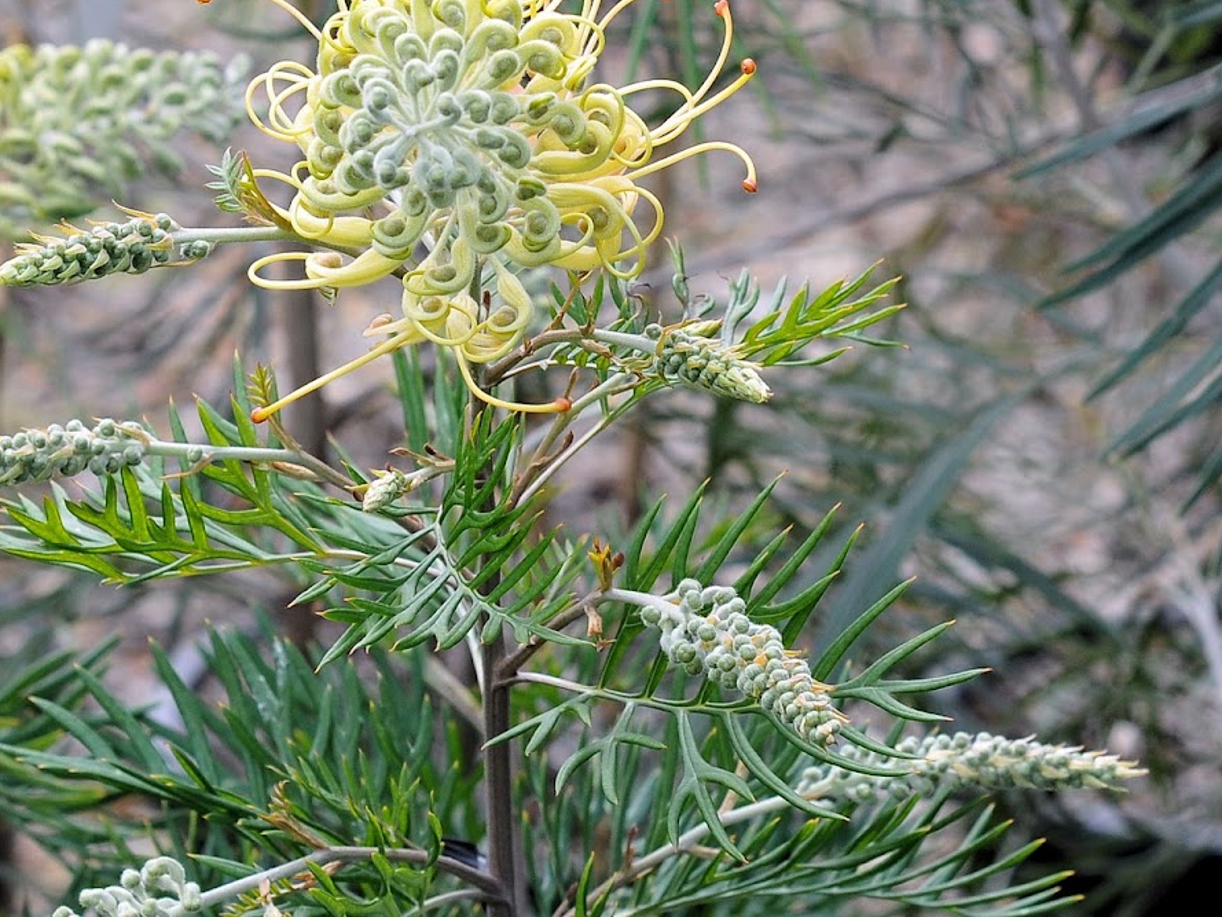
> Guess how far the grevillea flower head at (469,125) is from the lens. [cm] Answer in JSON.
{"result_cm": 53.7}
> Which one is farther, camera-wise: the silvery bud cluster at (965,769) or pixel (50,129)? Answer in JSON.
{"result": "pixel (50,129)"}
